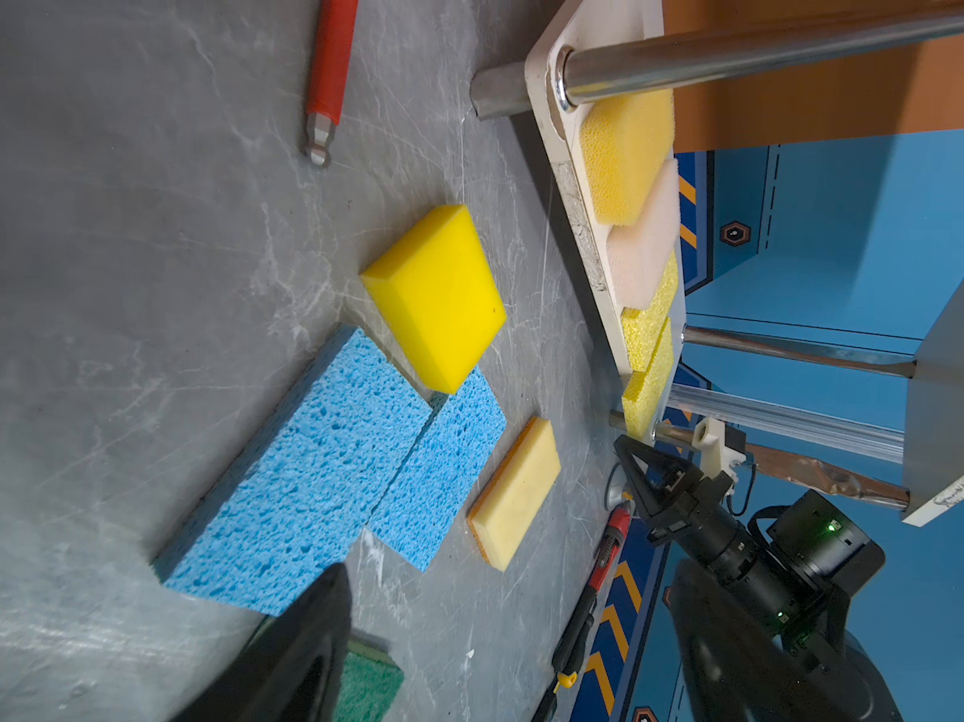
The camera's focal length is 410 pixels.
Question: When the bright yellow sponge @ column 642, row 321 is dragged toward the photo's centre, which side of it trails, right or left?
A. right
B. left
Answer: A.

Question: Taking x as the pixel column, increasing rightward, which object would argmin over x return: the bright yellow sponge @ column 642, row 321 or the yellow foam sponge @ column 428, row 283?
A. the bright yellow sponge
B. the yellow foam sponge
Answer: B.

